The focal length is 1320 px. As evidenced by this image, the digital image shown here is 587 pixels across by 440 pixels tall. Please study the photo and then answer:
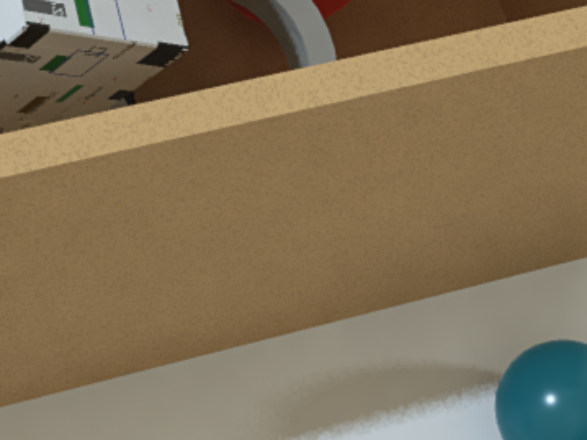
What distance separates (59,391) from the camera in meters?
0.562

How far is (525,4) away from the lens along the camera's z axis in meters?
0.607

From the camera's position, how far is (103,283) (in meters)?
0.457

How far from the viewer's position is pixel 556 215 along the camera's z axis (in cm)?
52.6
